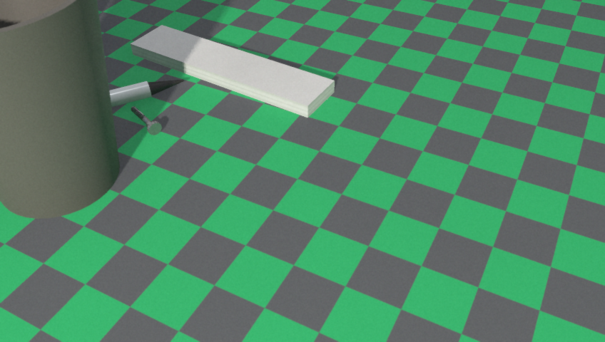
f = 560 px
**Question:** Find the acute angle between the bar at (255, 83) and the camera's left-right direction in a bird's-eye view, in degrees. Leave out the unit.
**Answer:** 32

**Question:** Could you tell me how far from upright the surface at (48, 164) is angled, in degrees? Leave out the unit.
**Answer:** 7

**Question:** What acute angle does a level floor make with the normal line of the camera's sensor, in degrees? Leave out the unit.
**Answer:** 42

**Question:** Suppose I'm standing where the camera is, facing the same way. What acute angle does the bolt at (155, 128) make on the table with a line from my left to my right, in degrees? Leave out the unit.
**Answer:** 50

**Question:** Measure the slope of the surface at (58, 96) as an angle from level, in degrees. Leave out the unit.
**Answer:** 83

